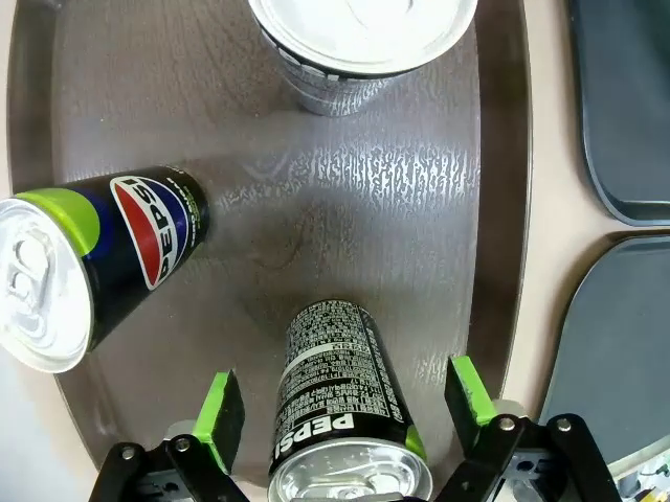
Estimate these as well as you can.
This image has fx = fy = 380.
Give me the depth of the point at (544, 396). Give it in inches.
9.5 inches.

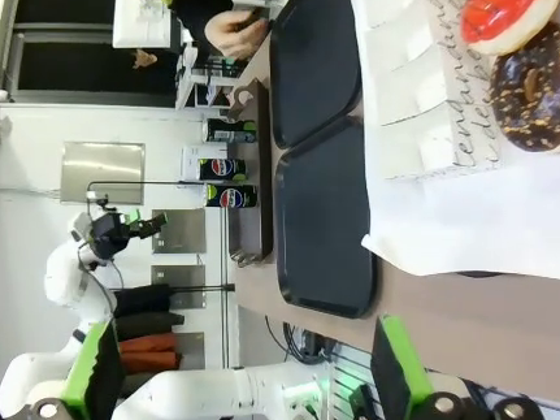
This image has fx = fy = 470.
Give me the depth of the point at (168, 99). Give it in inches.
196.0 inches.

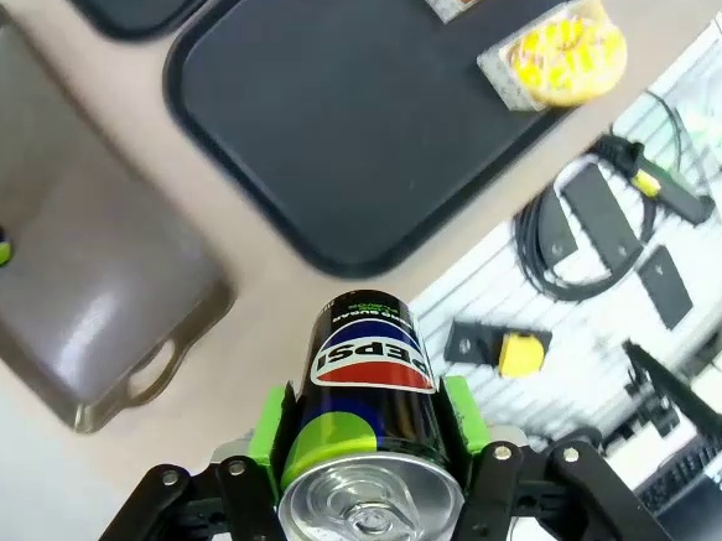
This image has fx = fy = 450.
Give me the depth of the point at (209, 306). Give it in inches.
15.2 inches.

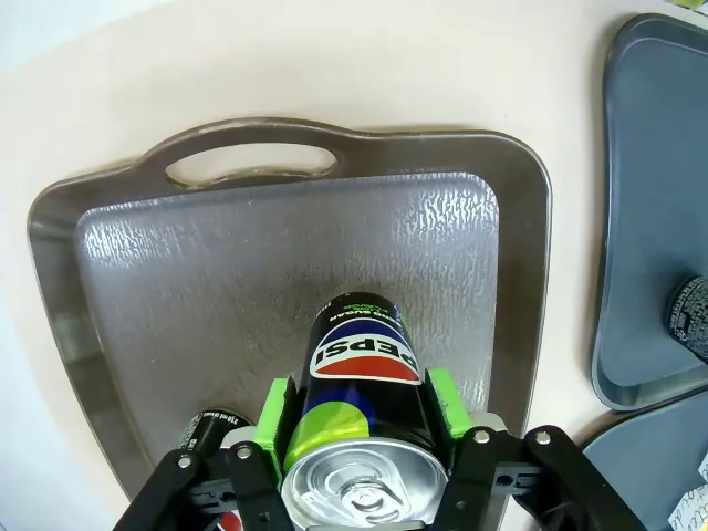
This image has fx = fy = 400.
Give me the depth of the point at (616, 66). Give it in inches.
6.8 inches.

